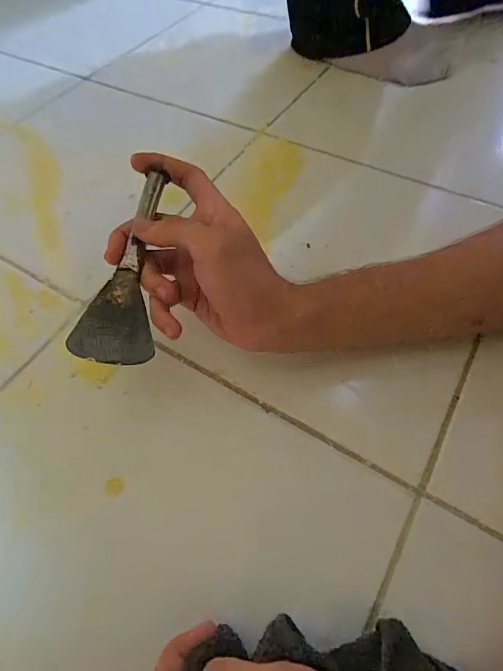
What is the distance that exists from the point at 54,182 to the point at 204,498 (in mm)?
365

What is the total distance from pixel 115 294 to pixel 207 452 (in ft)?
0.452

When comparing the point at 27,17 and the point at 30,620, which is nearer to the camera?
the point at 30,620

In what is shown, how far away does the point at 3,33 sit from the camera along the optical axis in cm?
81.1

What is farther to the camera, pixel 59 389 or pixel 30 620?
pixel 59 389

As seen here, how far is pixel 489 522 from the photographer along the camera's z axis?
25.1 centimetres

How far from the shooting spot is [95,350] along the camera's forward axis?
0.804 feet

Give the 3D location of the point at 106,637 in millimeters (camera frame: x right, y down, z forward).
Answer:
(-86, 179, 231)

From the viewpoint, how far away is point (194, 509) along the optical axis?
0.932ft

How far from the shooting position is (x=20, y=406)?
0.966ft

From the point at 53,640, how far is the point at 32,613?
2.1 centimetres

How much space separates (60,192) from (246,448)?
1.086ft

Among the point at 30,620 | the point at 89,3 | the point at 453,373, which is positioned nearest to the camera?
the point at 30,620

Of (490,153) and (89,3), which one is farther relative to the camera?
(89,3)

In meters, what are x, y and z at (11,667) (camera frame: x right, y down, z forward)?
(-0.132, 0.182, 0.214)

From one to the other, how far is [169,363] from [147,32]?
83.2cm

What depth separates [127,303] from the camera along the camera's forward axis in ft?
0.825

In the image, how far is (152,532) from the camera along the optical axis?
27.1cm

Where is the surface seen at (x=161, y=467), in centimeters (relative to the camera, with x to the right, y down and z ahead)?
(-6.7, 9.9, 29.2)

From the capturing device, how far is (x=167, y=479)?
29.0 centimetres

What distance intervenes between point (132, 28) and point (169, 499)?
2.998ft

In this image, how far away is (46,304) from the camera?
1.135ft

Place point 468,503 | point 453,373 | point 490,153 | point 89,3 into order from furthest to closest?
point 89,3, point 490,153, point 453,373, point 468,503
